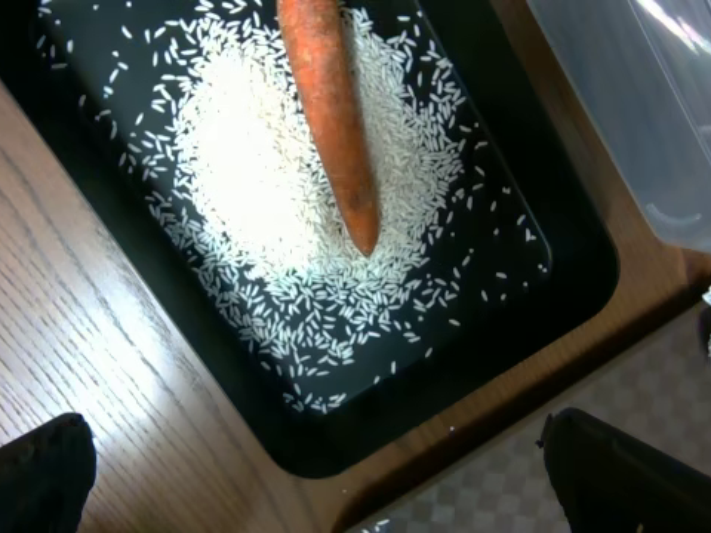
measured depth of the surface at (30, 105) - 195 mm
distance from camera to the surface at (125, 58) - 218 mm
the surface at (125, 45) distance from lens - 217 mm
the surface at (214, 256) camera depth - 239 mm
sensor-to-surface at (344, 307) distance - 253 mm
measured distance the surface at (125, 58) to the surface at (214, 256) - 103 mm
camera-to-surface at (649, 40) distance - 191 mm
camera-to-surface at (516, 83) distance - 221 mm
